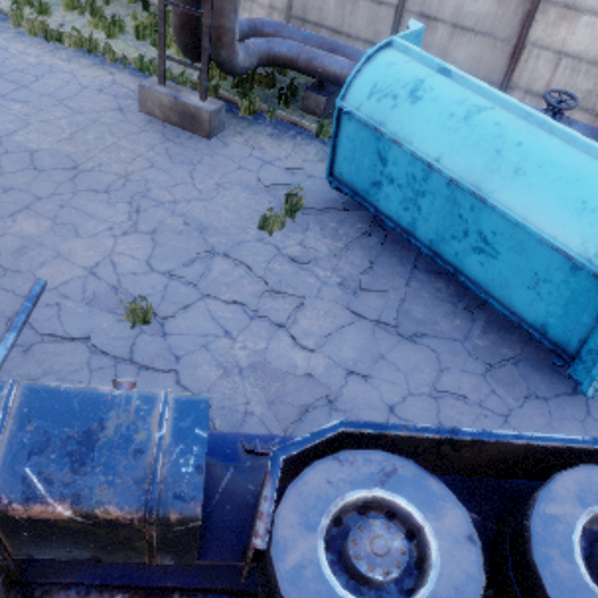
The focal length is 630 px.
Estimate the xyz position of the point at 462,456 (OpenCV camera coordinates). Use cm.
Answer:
(115, 113, 442)

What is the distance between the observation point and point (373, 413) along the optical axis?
7992 millimetres

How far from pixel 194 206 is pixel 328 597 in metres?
8.52

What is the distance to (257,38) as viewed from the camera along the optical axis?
1401 cm

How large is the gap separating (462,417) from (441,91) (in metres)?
4.75

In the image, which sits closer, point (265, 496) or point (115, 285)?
point (265, 496)

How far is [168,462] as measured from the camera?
3.43 m

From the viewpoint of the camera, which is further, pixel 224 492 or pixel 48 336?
pixel 48 336

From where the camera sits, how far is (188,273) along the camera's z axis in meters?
9.50

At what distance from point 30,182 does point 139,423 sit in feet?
27.8

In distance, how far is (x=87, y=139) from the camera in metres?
12.2

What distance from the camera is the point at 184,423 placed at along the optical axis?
3604mm

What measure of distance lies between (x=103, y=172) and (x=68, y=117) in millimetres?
2211

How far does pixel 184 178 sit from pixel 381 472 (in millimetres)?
8806

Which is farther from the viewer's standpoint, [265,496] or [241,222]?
[241,222]

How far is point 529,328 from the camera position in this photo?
8.75 meters

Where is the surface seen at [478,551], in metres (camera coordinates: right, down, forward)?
(1.05, 1.50, 3.65)

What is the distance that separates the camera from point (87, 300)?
8.73 meters

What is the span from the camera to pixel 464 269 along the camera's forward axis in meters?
9.40

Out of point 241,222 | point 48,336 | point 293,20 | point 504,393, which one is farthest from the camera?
point 293,20

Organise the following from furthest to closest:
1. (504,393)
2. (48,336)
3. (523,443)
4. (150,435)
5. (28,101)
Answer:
(28,101) → (504,393) → (48,336) → (523,443) → (150,435)

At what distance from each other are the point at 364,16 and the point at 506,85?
3.83 metres

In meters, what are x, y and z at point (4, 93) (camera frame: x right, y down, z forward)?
(-6.03, -4.14, 13.05)
